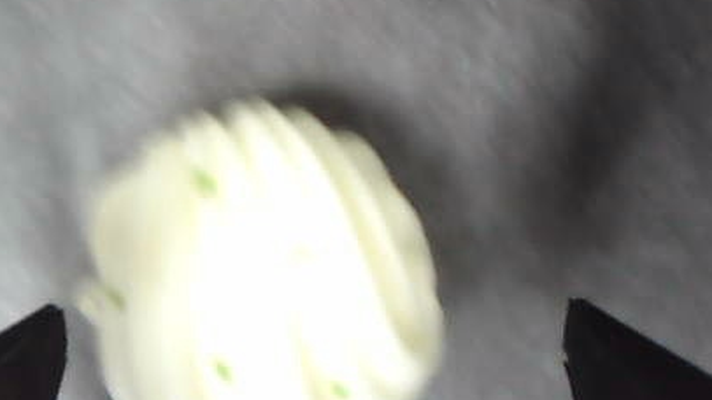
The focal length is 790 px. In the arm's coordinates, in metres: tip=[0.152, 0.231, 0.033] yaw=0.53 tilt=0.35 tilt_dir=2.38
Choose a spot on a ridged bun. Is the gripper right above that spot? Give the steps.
Ridged bun: at (263, 320)
Where the gripper would land: (322, 329)
Error right in the picture ≈ -0.007 m
Error up in the picture ≈ 0.004 m
Picture right, in the arm's axes = (cos(yaw), sin(yaw)) = (cos(0.53), sin(0.53)) = (0.863, 0.506)
Picture up, in the arm's axes = (-sin(yaw), cos(yaw)) = (-0.506, 0.863)
Move = error right * picture right + error up * picture up = -0.007 * (0.863, 0.506) + 0.004 * (-0.506, 0.863) = (-0.008, 0.000) m
New position = tip + move = (0.152, 0.231) + (-0.008, 0.000) = (0.144, 0.231) m
Length of the move = sqrt((-0.008)^2 + 0.000^2) = 0.008 m
Lined up (within 0.02 m)? 0.008 < 0.02, so yes
